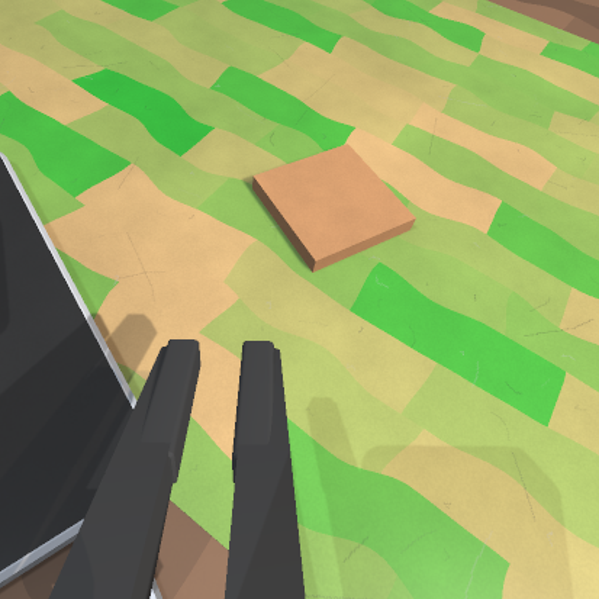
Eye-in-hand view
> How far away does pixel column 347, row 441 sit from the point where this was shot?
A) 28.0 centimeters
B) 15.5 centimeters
B
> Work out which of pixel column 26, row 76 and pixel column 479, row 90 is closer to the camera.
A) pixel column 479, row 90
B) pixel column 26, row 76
B
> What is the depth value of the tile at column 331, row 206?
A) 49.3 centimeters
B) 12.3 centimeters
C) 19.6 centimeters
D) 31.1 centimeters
C
